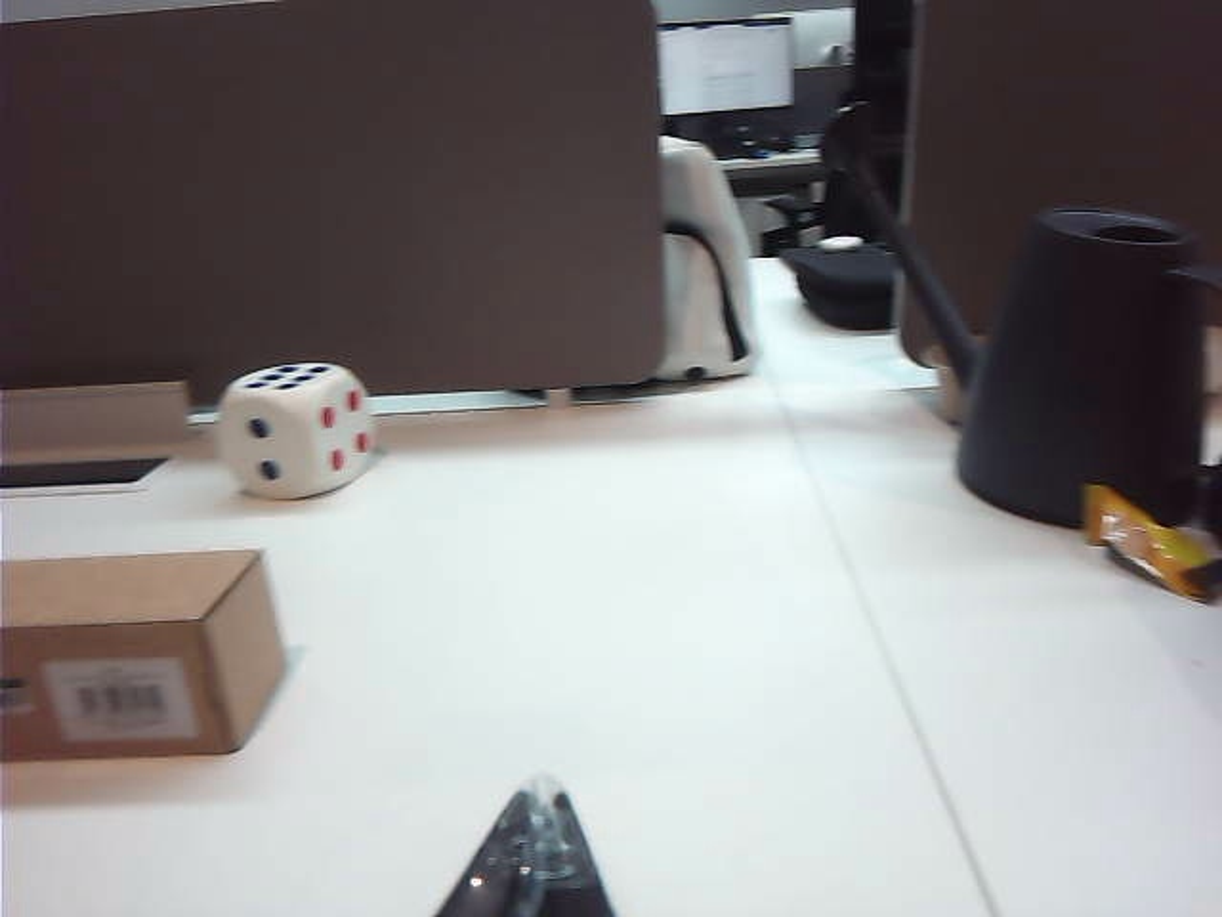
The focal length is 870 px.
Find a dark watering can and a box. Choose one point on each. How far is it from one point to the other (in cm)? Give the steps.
Dark watering can: at (1083, 390), depth: about 49.8 cm
Box: at (142, 654), depth: about 36.2 cm
Offset in the image plane: about 47.7 cm
Depth offset = 49.8 - 36.2 = 13.6 cm
Straight-line distance = sqrt(offset in the image plane^2 + depth offset^2) = sqrt(47.7^2 + 13.6^2) = 49.6 cm
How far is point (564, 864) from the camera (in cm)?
8.3
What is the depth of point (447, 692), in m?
0.409
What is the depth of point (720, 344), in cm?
81.1
